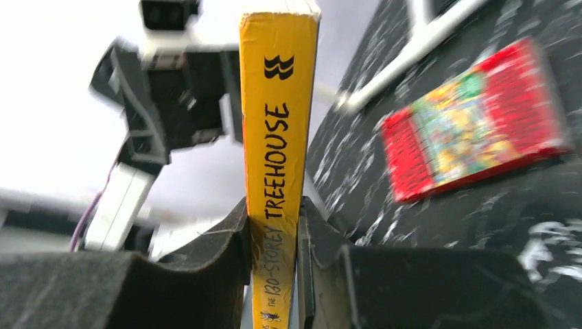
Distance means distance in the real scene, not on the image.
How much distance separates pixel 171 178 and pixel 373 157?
55.6cm

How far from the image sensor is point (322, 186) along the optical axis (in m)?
0.67

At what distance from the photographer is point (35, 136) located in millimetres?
680

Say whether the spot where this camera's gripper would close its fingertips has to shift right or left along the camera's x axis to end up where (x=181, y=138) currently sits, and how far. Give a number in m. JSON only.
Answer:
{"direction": "left", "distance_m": 0.106}

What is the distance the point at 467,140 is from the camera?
13.41 inches

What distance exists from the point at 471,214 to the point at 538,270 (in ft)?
0.27

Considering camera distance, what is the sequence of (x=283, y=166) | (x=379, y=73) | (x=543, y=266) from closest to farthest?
(x=283, y=166), (x=543, y=266), (x=379, y=73)

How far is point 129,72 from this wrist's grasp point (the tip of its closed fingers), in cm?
20.0

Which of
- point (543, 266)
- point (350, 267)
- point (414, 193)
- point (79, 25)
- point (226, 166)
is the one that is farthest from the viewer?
point (226, 166)

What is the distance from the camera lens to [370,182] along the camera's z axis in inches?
20.30

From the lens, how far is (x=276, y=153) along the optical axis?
10.0 cm

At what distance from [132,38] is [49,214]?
540 millimetres

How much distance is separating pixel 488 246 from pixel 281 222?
0.29 m

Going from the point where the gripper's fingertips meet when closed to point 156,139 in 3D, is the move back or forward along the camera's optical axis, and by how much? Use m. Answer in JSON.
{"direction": "forward", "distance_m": 0.101}

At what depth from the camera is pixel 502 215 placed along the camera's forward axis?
0.30 metres

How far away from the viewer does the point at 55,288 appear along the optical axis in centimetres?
3.1

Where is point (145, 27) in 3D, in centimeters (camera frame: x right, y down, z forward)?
(-14.1, -13.5, 28.5)

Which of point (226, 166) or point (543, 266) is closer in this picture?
point (543, 266)

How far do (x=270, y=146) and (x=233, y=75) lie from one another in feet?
0.74

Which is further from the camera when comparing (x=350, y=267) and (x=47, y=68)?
(x=47, y=68)

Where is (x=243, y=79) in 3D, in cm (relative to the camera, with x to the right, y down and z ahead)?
(-1.4, -2.5, 8.6)

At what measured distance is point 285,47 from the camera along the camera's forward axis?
8.0cm

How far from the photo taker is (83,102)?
674mm

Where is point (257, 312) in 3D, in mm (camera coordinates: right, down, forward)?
(-17, 73, 150)

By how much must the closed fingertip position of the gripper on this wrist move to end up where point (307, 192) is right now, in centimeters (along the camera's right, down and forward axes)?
(4.8, 4.5, 58.1)

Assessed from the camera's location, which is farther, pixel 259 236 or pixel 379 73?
pixel 379 73

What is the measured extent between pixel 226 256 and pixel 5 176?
90.7 cm
